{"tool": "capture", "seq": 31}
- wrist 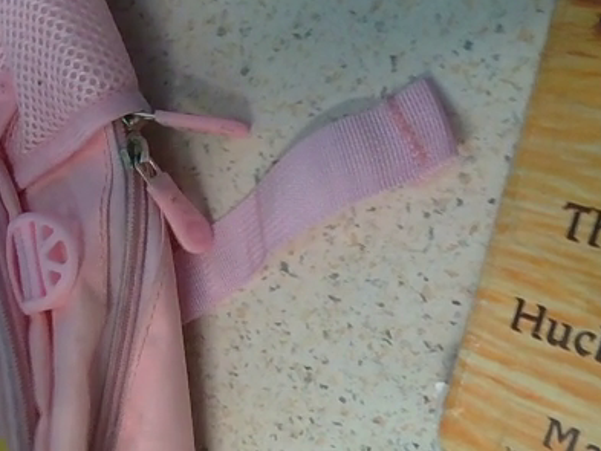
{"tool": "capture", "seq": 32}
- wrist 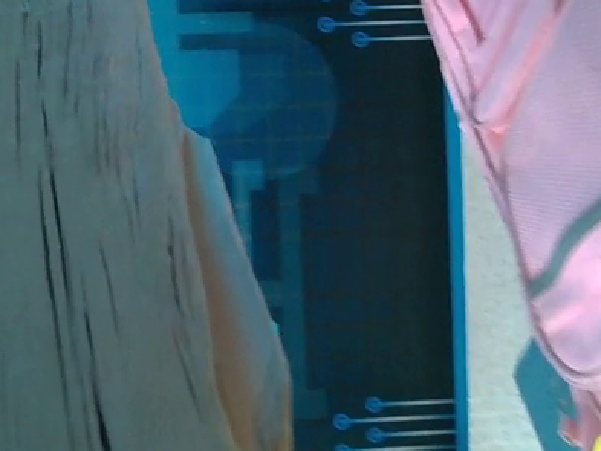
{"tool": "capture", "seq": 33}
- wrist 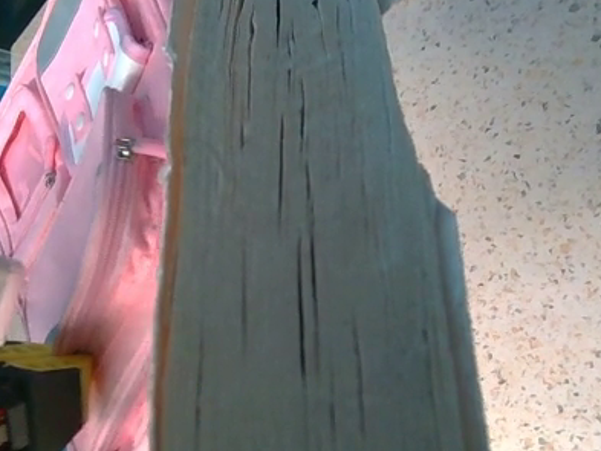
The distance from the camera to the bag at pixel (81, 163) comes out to 39 cm.
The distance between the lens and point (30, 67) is 51 cm.
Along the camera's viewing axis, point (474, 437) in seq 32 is 61 cm out.
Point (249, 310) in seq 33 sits 6 cm from the camera.
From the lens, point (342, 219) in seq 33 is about 6 cm away.
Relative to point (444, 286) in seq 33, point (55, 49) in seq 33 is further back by 42 cm.
